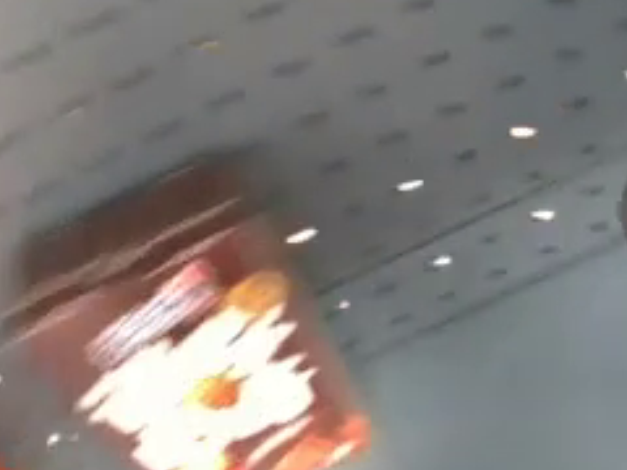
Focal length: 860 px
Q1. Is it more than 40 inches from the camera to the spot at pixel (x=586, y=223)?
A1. No.

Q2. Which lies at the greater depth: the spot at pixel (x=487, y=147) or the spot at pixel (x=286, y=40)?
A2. The spot at pixel (x=487, y=147).

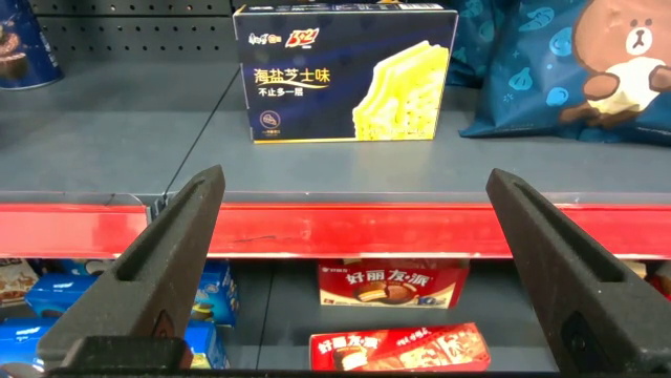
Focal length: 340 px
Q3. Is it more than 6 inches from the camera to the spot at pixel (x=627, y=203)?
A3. Yes.

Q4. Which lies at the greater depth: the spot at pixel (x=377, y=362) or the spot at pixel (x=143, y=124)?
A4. The spot at pixel (x=377, y=362).

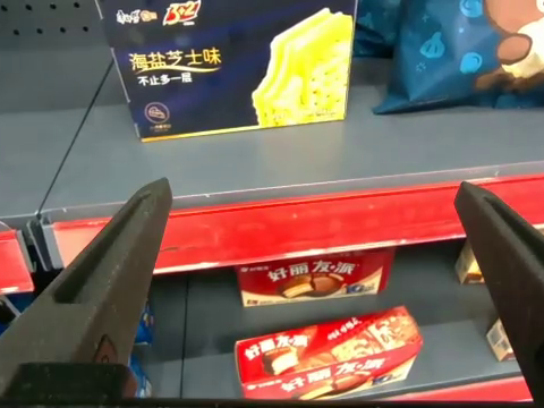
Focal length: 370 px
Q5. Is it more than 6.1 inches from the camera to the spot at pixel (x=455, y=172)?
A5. Yes.

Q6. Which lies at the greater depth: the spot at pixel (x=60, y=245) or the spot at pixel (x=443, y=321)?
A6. The spot at pixel (x=443, y=321).

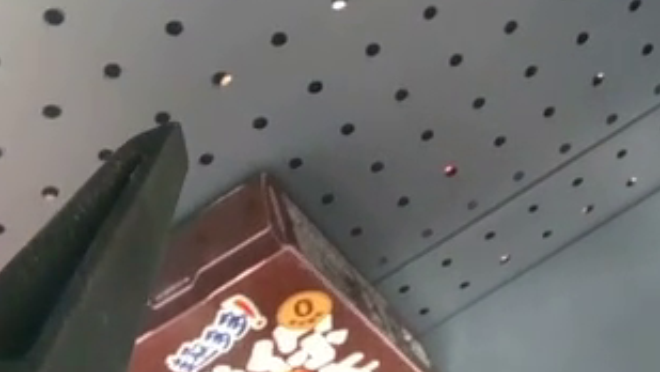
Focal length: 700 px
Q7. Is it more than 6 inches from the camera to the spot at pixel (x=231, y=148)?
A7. Yes.

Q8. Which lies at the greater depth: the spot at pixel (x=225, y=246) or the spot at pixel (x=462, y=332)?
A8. The spot at pixel (x=462, y=332).

